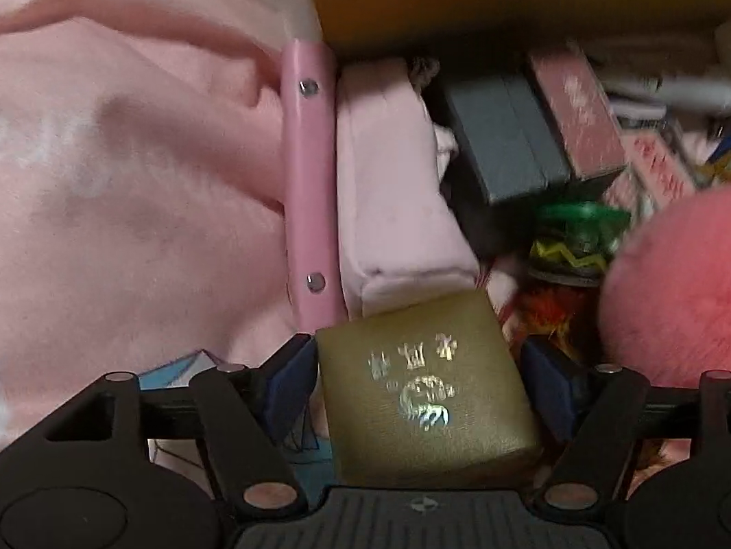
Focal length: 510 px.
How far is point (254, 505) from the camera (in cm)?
5.7
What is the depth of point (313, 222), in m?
0.174
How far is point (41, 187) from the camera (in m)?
0.127
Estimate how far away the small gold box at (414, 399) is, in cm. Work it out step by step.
Real span ≈ 5.0 cm
Edges: (326, 414), (522, 381)
Apparent span = sqrt((522 - 326)^2 + (414 - 381)^2) = 199 px
Depth = focal length * real span / apparent span = 510 * 5.0 / 199 = 12.8 cm
